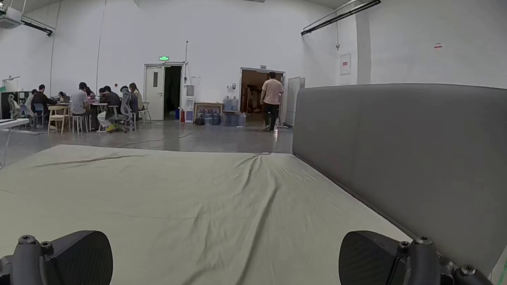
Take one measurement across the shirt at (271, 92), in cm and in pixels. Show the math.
Physical size ≈ 82.0 cm
Endpoints: (271, 104), (273, 78)
Size in the image = √((273 - 271)² + (104 - 78)²) = 26 px
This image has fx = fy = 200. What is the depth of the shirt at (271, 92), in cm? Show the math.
Distance from the camera = focal length · physical size / size in the image = 200 · 82.0 / 26 = 630.8 cm
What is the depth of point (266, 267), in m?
0.420
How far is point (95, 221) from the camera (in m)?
0.530
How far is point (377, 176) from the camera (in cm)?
62.6
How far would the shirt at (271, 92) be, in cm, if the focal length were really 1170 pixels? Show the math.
Distance from the camera = focal length · physical size / size in the image = 1170 · 82.0 / 26 = 3690.0 cm
